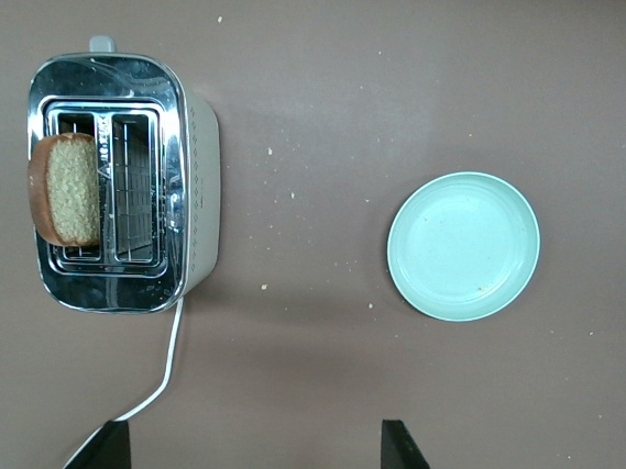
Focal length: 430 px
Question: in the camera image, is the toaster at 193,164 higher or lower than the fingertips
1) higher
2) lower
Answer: 1)

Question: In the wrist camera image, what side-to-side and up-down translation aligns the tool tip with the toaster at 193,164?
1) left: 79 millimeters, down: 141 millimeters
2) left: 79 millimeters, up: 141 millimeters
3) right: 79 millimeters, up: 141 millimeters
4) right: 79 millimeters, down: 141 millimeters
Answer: 2)

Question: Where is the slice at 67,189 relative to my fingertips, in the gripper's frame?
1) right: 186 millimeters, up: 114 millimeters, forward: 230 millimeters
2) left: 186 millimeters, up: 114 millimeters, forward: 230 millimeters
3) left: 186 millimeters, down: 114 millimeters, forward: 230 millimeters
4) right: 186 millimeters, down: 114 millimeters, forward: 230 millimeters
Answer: 2)

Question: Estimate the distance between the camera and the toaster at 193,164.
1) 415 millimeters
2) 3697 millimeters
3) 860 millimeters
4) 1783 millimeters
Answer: 1)

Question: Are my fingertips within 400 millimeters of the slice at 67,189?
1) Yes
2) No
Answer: 1)

